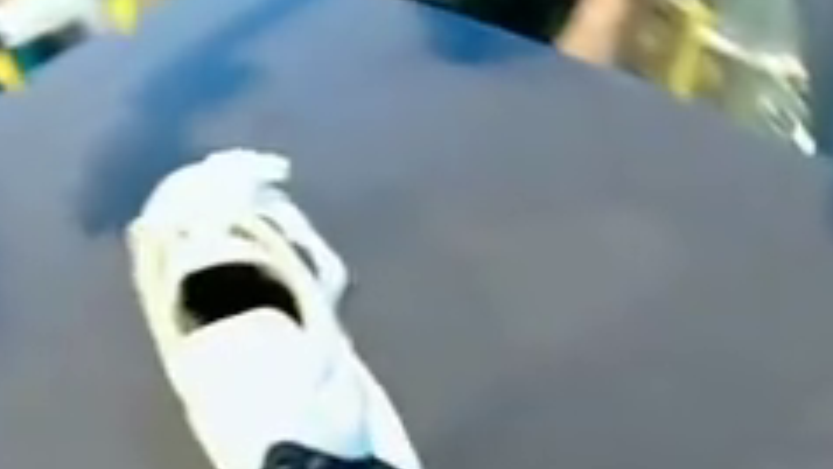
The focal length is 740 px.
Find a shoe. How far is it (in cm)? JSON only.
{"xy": [236, 274], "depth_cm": 34.4}
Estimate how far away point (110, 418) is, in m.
0.40
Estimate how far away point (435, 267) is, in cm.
44.3
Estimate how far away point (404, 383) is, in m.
0.38
